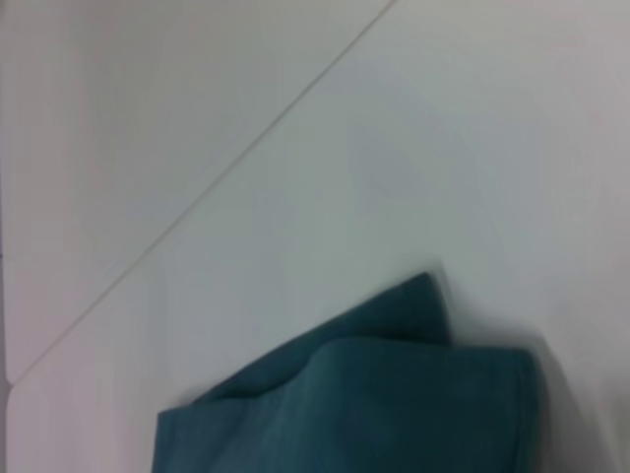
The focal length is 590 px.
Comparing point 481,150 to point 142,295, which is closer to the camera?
point 481,150

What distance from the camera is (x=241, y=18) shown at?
40.8 centimetres

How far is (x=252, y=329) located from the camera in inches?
14.13

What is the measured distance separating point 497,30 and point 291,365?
18.9cm

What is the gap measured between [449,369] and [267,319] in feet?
0.463

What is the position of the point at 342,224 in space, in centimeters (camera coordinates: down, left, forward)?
(-0.8, -1.1, 31.0)

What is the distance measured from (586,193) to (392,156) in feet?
0.324

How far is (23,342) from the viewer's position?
2.257 ft

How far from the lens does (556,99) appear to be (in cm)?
22.9

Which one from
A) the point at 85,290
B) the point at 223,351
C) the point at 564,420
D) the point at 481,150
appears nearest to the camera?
the point at 564,420

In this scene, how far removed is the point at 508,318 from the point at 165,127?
0.334 metres

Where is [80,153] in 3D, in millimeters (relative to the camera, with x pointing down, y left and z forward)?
(-88, 247, 616)

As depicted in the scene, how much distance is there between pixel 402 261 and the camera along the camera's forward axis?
0.276m

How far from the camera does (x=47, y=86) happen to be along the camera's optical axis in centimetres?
72.6

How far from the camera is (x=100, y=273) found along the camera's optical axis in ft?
1.777

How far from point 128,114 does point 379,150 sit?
1.045 ft

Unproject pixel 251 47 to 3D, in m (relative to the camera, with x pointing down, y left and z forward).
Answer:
(-0.126, 0.046, 0.394)

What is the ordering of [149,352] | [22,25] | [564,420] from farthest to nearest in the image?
[22,25] > [149,352] > [564,420]

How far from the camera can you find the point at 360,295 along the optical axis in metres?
0.294

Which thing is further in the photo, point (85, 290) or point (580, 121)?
point (85, 290)

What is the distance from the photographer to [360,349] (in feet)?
0.832

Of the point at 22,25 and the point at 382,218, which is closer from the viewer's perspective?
the point at 382,218

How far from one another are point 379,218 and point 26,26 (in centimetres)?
75.7
